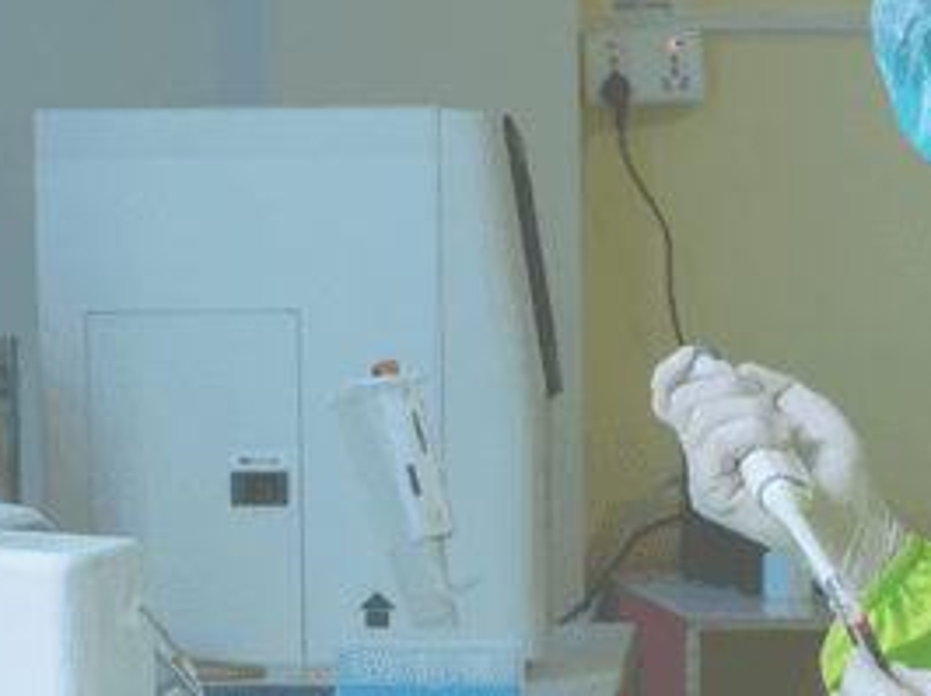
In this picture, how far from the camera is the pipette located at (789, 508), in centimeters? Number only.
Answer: 106
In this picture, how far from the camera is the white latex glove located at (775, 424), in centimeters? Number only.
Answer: 116
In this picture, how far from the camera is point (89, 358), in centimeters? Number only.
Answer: 158
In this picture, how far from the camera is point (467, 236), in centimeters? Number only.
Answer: 156
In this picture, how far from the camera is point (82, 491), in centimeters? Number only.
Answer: 159
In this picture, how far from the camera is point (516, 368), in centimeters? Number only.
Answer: 158
